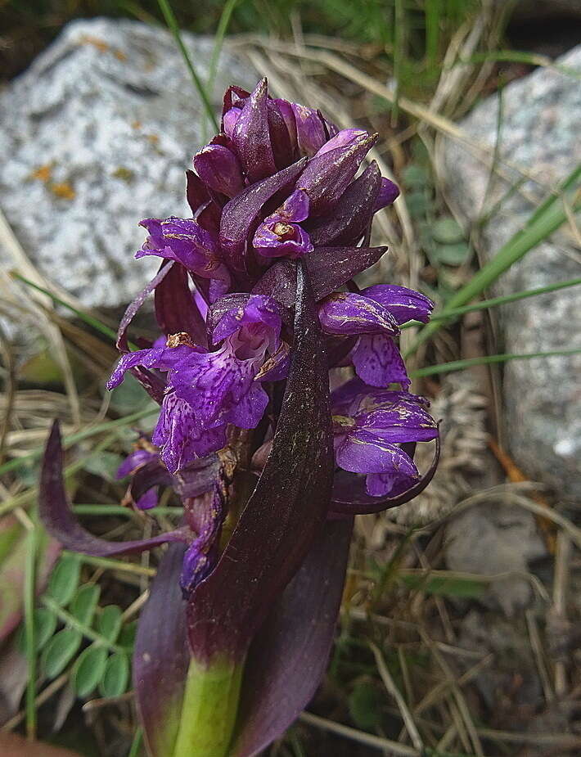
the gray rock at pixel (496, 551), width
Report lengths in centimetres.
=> Approx. 2.3 centimeters.
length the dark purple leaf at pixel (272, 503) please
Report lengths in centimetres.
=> Approx. 5.4 centimeters.
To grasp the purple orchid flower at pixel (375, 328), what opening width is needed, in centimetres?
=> Approx. 1.5 centimeters.
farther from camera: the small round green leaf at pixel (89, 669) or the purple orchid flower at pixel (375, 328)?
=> The small round green leaf.
